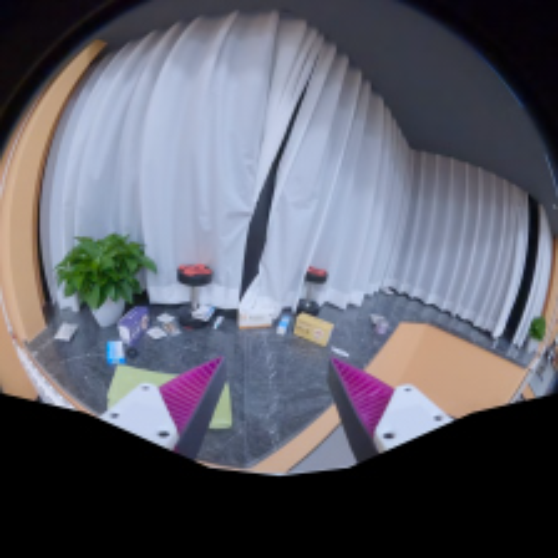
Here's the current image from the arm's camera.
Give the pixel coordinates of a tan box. [312, 327]
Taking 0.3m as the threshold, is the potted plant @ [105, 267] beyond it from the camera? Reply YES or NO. YES.
